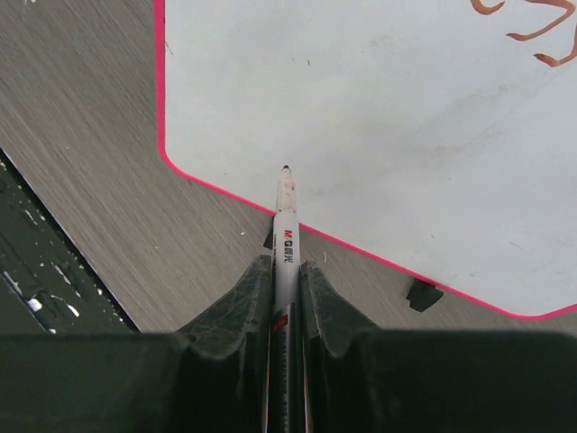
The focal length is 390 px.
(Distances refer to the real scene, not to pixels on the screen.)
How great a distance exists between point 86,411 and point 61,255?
36.7 centimetres

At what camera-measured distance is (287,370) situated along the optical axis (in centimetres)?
10.3

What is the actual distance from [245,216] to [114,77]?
16.5cm

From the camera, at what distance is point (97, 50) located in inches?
13.23

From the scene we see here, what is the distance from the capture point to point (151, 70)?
0.338 m

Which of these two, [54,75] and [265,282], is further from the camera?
[54,75]

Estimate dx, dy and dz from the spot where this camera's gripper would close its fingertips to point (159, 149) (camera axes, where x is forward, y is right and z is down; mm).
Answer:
(190, -111, -78)

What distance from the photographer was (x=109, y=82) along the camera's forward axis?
33.8 cm

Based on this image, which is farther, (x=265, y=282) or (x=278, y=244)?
(x=278, y=244)

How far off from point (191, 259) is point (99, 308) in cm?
9.5

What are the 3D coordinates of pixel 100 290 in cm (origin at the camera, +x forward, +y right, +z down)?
(35.0, -16.8, 6.7)

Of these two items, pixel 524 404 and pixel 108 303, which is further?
pixel 108 303

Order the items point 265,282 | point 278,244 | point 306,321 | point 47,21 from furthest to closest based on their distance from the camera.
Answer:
point 47,21 > point 278,244 > point 265,282 > point 306,321

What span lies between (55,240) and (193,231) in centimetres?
12.2

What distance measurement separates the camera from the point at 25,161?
0.341 metres

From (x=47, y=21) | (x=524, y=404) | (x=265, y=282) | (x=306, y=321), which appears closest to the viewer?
(x=524, y=404)

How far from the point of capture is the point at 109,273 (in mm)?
349

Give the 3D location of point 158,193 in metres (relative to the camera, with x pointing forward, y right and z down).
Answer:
(0.345, -0.115, -0.020)

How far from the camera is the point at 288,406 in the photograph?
96mm

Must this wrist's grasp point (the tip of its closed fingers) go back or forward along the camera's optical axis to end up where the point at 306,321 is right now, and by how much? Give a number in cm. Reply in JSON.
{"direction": "back", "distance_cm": 5.4}

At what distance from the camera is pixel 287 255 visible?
0.138 metres

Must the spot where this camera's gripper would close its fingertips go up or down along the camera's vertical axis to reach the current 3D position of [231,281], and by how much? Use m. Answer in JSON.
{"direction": "down", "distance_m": 0.039}

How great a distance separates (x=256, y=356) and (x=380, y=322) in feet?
0.981

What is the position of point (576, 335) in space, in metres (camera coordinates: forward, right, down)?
(0.361, 0.274, 0.113)

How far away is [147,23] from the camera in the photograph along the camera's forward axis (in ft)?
1.100

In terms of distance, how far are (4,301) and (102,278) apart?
8.8 centimetres

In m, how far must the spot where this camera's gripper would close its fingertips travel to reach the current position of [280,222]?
0.018
